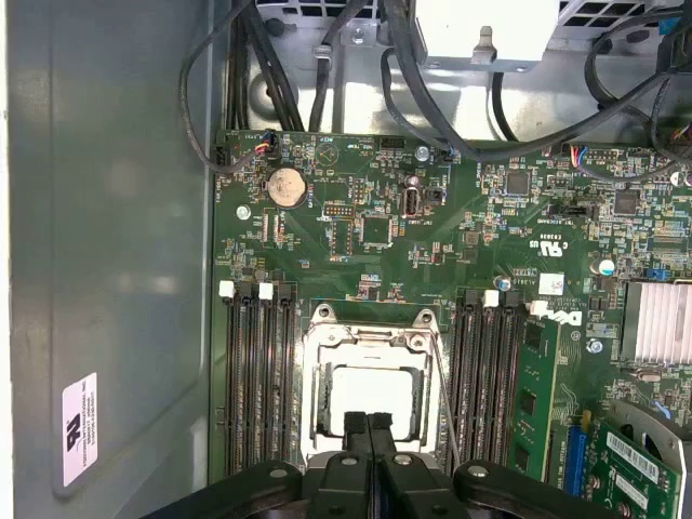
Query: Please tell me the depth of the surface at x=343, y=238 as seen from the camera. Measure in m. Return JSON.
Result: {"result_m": 0.232}
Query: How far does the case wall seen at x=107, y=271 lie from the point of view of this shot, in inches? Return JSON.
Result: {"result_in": 5.5}
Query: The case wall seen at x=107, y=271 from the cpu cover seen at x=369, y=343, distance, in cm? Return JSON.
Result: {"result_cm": 13.4}
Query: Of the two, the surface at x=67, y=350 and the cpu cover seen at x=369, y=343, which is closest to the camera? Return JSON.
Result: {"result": "surface at x=67, y=350"}
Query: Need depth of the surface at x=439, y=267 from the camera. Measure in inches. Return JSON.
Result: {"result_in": 9.1}
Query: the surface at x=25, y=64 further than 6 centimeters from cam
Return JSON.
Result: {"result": true}
